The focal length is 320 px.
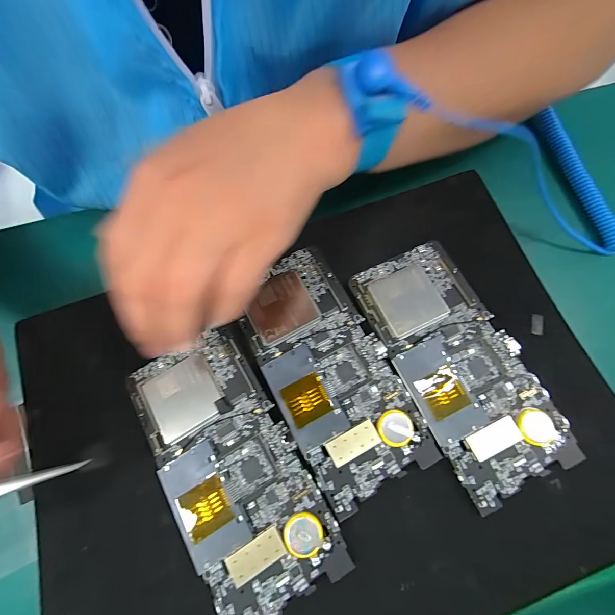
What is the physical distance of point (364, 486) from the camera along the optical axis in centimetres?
18.1

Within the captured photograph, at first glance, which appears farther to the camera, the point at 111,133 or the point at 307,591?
the point at 111,133

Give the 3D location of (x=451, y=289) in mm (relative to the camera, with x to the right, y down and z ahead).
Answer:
(97, -12, 217)

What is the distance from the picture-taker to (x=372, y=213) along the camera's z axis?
24.0cm

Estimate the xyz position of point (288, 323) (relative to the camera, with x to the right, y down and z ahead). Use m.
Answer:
(-0.012, 0.010, 0.210)

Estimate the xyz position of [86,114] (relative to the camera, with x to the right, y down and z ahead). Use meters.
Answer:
(-0.121, -0.105, 0.176)

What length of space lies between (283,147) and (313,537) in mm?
198

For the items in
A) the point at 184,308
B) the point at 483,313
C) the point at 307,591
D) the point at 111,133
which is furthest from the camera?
the point at 483,313

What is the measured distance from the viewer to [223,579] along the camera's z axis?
168mm

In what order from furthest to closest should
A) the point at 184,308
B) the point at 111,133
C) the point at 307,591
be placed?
the point at 111,133 → the point at 307,591 → the point at 184,308

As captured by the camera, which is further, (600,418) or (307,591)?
(600,418)

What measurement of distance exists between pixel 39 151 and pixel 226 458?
20.1cm

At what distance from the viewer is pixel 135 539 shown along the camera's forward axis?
18.9 cm

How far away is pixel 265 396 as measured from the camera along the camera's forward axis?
199mm

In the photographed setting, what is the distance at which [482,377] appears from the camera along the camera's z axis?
0.20 m

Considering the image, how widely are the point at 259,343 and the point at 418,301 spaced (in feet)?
0.36

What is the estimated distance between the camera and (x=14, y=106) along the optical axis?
0.525ft

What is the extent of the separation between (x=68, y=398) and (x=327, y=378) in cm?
16.8

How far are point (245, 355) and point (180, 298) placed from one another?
79mm

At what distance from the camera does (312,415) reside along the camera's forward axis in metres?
0.19

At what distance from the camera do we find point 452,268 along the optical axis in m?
0.22

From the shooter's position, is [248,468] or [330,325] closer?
[248,468]

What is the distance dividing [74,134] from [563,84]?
28.1cm
